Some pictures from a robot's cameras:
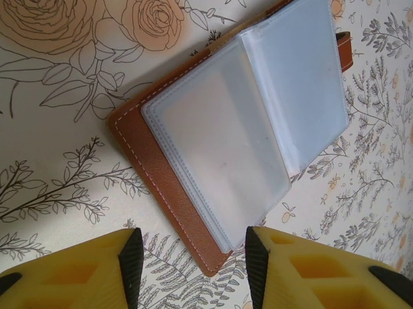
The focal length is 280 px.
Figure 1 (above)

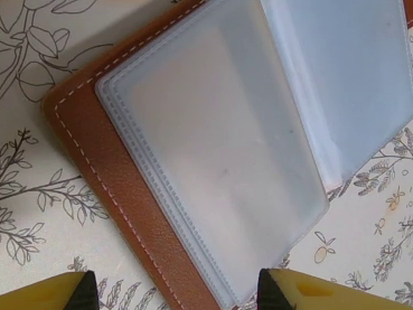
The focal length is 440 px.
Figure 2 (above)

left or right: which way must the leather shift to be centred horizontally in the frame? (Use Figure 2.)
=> right
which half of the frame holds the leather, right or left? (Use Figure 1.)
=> left
